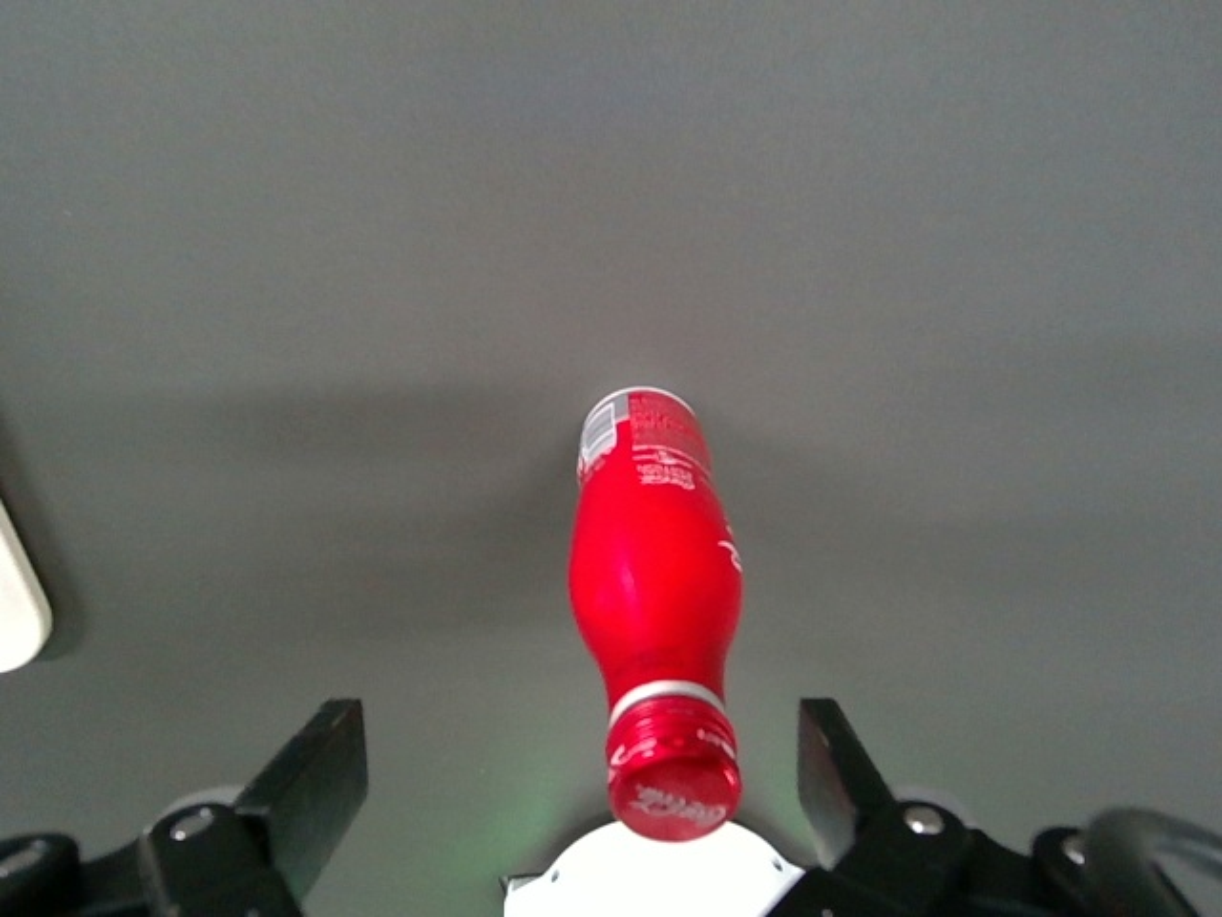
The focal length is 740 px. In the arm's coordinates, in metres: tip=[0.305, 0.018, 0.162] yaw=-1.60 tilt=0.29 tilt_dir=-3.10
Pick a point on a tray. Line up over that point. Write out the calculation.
Tray: at (18, 597)
Where the gripper would land: (578, 599)
Error right in the image ≈ -0.266 m
Error up in the image ≈ -0.076 m
Image right, in the arm's axes = (cos(yaw), sin(yaw)) = (cos(-1.60), sin(-1.60)) = (-0.029, -1.000)
Image up, in the arm's axes = (-sin(yaw), cos(yaw)) = (1.000, -0.029)
Move = error right × image right + error up × image up = -0.266 × (-0.029, -1.000) + (-0.076) × (1.000, -0.029) = (-0.068, 0.268) m
New position = tip + move = (0.305, 0.018) + (-0.068, 0.268) = (0.237, 0.286) m
Distance to move = √((-0.068)² + 0.268²) = 0.276 m
Lined up to begin with (within 0.02 m)? 0.276 ≥ 0.02, so no
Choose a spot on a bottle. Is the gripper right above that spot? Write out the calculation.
Bottle: at (655, 574)
Where the gripper would land: (578, 599)
Error right in the image ≈ 0.020 m
Error up in the image ≈ 0.012 m
Image right, in the arm's axes = (cos(yaw), sin(yaw)) = (cos(-1.60), sin(-1.60)) = (-0.029, -1.000)
Image up, in the arm's axes = (-sin(yaw), cos(yaw)) = (1.000, -0.029)
Move = error right × image right + error up × image up = 0.020 × (-0.029, -1.000) + 0.012 × (1.000, -0.029) = (0.011, -0.020) m
New position = tip + move = (0.305, 0.018) + (0.011, -0.020) = (0.316, -0.002) m
Distance to move = √(0.011² + (-0.020)²) = 0.023 m
Lined up (within 0.02 m)? 0.023 ≥ 0.02, so no
